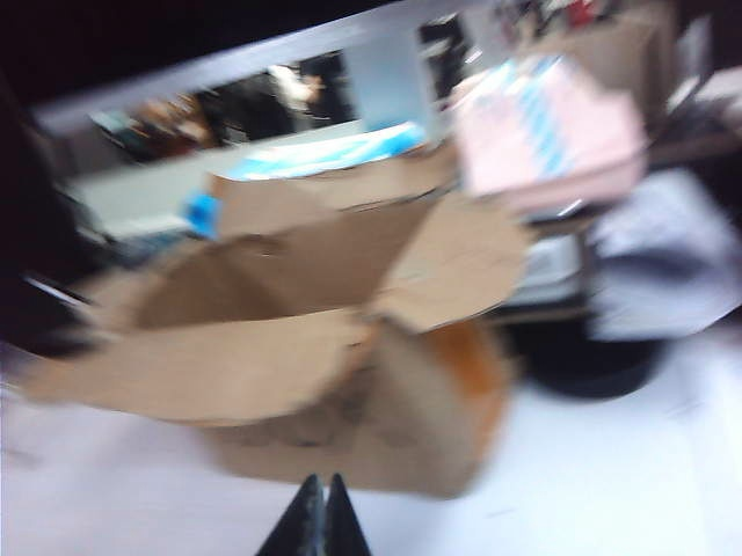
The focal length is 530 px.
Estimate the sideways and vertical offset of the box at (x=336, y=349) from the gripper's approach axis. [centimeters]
Go 1.0 centimeters left and 5.9 centimeters down.
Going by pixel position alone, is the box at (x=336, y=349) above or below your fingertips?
The box at (x=336, y=349) appears above the fingertips in the frame.
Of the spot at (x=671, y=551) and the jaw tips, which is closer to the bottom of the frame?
The spot at (x=671, y=551) is closer to the bottom edge than the jaw tips.
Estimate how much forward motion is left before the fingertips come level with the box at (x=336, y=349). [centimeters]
Close to 10.8 centimeters.
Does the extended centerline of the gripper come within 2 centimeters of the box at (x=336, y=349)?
nope
